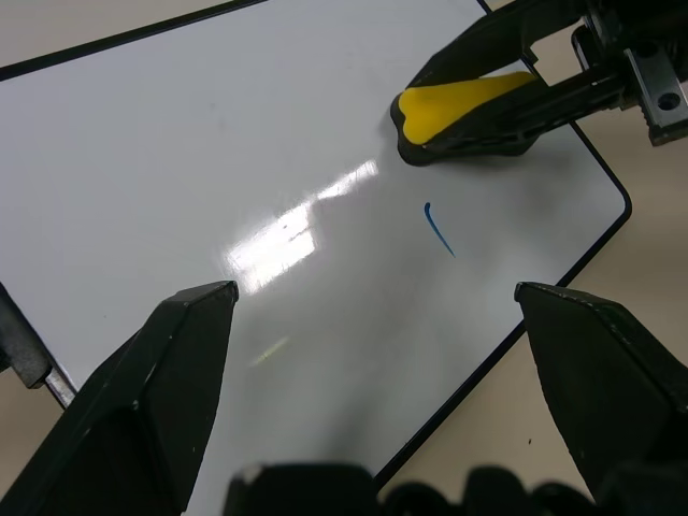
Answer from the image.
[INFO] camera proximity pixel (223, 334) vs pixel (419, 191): pixel (223, 334)
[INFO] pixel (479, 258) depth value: 19.0 centimeters
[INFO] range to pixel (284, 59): 18.7 centimeters
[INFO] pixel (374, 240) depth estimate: 17.6 centimeters
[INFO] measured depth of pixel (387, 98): 19.9 centimeters
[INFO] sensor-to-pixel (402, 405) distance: 15.9 centimeters
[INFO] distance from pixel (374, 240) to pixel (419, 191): 3.4 centimeters
